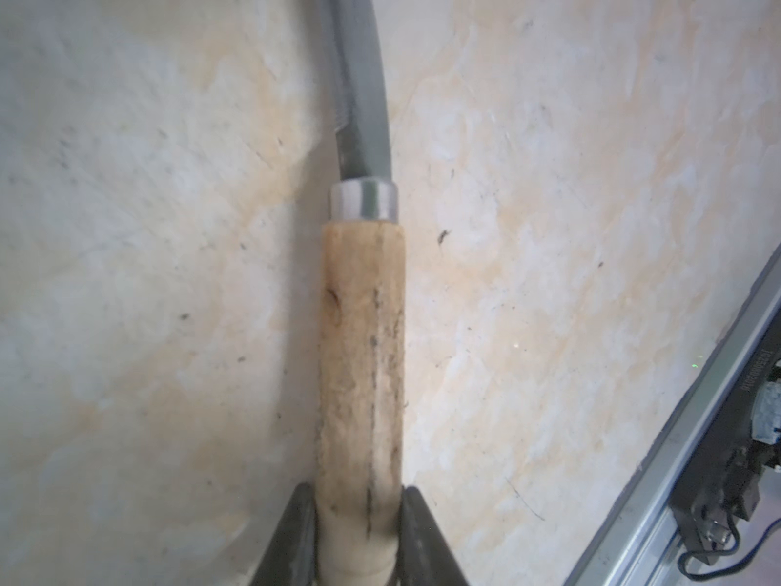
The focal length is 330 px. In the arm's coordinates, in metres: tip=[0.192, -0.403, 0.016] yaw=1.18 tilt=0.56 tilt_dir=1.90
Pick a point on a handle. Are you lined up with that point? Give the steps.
Handle: at (353, 479)
Where the gripper would land: (347, 494)
Error right in the image ≈ -0.007 m
Error up in the image ≈ 0.018 m
Image right, in the arm's axes = (cos(yaw), sin(yaw)) = (cos(1.18), sin(1.18)) = (0.381, 0.925)
Image up, in the arm's axes = (-sin(yaw), cos(yaw)) = (-0.925, 0.381)
Move = error right × image right + error up × image up = -0.007 × (0.381, 0.925) + 0.018 × (-0.925, 0.381) = (-0.019, 0.000) m
New position = tip + move = (0.192, -0.403) + (-0.019, 0.000) = (0.173, -0.403) m
Distance to move = √((-0.019)² + 0.000²) = 0.019 m
Lined up (within 0.02 m)? 0.019 < 0.02, so yes
